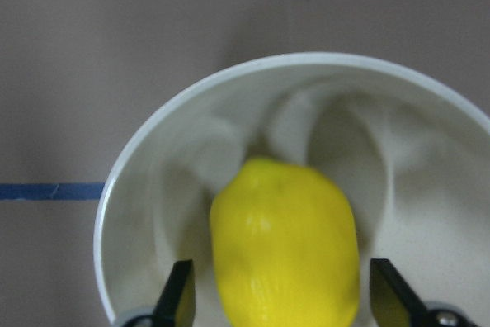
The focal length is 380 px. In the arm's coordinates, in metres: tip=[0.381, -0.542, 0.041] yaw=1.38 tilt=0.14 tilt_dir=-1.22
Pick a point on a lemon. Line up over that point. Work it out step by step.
Lemon: at (286, 255)
Where the gripper would land: (280, 276)
Error right in the image: about 0.003 m
Error up in the image: about 0.020 m
Image right, in the arm's axes = (cos(yaw), sin(yaw)) = (cos(1.38), sin(1.38)) = (0.190, 0.982)
Image up, in the arm's axes = (-sin(yaw), cos(yaw)) = (-0.982, 0.190)
Move = error right * image right + error up * image up = 0.003 * (0.190, 0.982) + 0.020 * (-0.982, 0.190) = (-0.019, 0.007) m
Goal = tip + move = (0.381, -0.542) + (-0.019, 0.007) = (0.362, -0.535) m
Distance to move = sqrt((-0.019)^2 + 0.007^2) = 0.02025 m
Lined up to begin with (within 0.02 m)? 0.02025 >= 0.02, so no
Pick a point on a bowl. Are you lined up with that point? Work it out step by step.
Bowl: at (421, 164)
Where the gripper would land: (280, 276)
Error right in the image: about 0.065 m
Error up in the image: about 0.040 m
Image right, in the arm's axes = (cos(yaw), sin(yaw)) = (cos(1.38), sin(1.38)) = (0.190, 0.982)
Image up, in the arm's axes = (-sin(yaw), cos(yaw)) = (-0.982, 0.190)
Move = error right * image right + error up * image up = 0.065 * (0.190, 0.982) + 0.040 * (-0.982, 0.190) = (-0.027, 0.071) m
Goal = tip + move = (0.381, -0.542) + (-0.027, 0.071) = (0.354, -0.471) m
Distance to move = sqrt((-0.027)^2 + 0.071^2) = 0.076 m
Lined up (within 0.02 m)? 0.076 >= 0.02, so no
